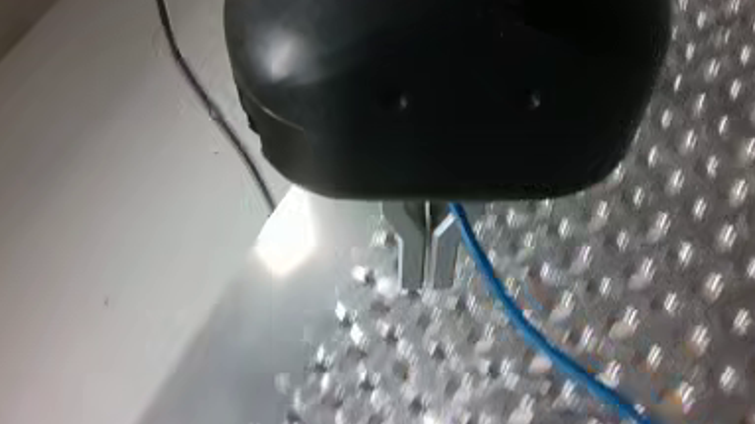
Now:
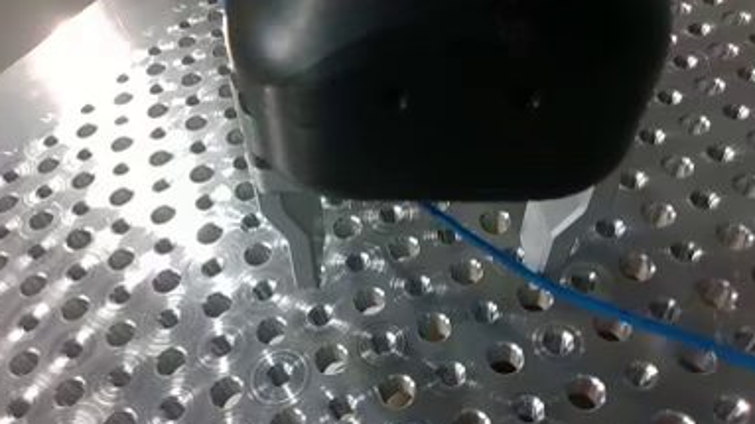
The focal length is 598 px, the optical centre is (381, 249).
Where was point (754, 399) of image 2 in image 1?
out of view
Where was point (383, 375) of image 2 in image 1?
out of view
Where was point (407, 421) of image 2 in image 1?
out of view
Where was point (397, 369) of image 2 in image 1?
out of view
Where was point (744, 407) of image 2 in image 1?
out of view
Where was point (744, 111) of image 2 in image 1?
out of view
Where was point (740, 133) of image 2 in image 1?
out of view
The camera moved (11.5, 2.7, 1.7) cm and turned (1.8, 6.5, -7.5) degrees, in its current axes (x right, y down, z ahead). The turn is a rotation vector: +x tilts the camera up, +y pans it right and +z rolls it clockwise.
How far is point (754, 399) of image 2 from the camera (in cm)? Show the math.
Match in image 1: out of view, so can't triangulate
Depth by eye: about 13.7 cm
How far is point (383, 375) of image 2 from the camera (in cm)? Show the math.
Match in image 1: out of view, so can't triangulate
Depth by eye: about 15.4 cm
